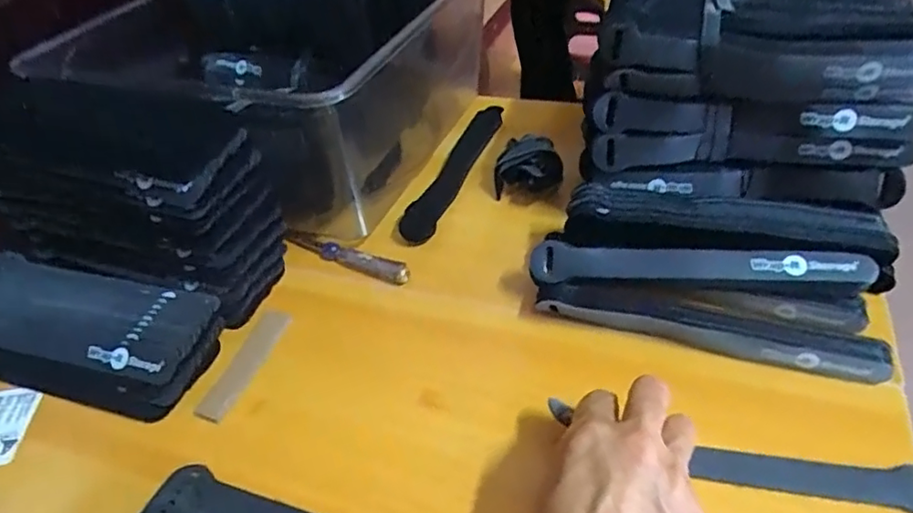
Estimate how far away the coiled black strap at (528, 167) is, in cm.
50.4
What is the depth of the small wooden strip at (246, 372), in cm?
39.6
